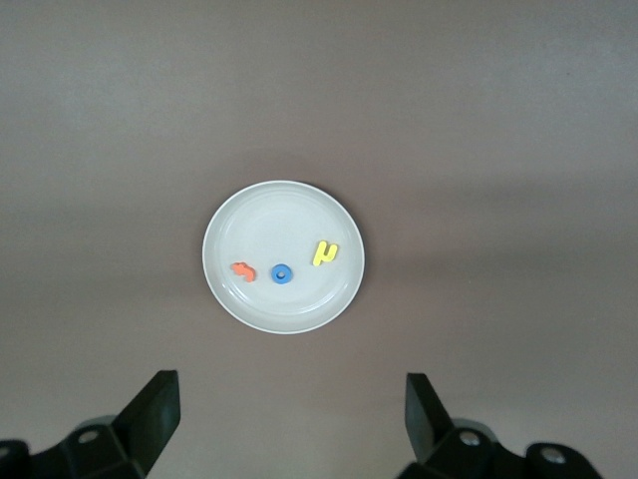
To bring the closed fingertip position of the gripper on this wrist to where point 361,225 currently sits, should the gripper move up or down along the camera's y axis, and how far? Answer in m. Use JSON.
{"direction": "up", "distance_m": 0.080}

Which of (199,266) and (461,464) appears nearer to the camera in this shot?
(461,464)

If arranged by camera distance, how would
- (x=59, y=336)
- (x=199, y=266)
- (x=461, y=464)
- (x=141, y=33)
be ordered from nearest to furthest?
(x=461, y=464)
(x=141, y=33)
(x=199, y=266)
(x=59, y=336)

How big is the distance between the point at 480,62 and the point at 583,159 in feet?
0.56

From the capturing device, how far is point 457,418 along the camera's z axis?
0.55m

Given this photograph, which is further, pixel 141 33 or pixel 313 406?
pixel 313 406

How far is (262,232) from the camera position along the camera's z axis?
48.4 cm

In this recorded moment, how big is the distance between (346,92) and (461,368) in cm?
39.7

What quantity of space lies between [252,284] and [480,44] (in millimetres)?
390

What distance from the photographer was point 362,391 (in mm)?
549

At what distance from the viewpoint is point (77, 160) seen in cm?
46.8

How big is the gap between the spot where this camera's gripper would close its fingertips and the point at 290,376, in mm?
406

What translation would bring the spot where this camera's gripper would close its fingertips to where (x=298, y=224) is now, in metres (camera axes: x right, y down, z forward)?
(-0.018, -0.081, 0.316)

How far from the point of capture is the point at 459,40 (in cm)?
42.3

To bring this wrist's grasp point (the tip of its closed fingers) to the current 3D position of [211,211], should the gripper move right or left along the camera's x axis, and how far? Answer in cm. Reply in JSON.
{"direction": "left", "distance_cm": 12.6}

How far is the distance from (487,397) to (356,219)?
324 mm

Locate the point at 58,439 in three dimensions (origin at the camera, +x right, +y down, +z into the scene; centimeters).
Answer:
(-40.4, 30.4, 58.6)

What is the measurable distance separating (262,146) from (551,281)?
0.41 metres

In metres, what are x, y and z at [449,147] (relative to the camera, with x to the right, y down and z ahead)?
(0.151, -0.111, 0.454)

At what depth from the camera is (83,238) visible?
19.50 inches

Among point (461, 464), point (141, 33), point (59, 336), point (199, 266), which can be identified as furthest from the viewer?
point (59, 336)

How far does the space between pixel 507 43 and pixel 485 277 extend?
10.89 inches

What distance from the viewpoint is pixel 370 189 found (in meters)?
0.47

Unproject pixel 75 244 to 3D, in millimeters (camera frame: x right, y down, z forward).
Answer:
(-321, 5, 498)

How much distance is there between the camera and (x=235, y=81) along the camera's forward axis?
439mm

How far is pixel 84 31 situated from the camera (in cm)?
42.8

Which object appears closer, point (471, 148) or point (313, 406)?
point (471, 148)
